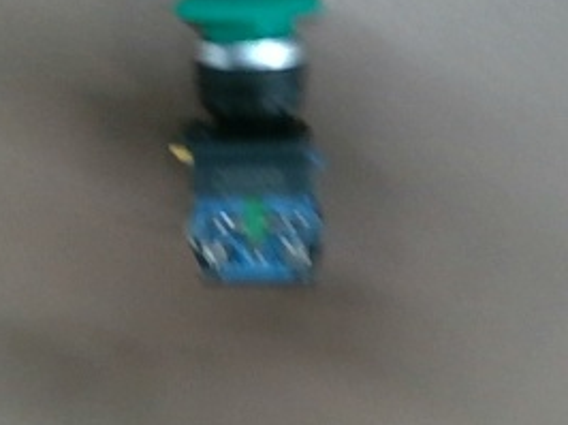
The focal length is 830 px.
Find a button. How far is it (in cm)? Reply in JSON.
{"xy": [248, 135], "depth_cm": 22.2}
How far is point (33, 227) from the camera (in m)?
0.25
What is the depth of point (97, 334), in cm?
26.2
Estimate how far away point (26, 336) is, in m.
0.26
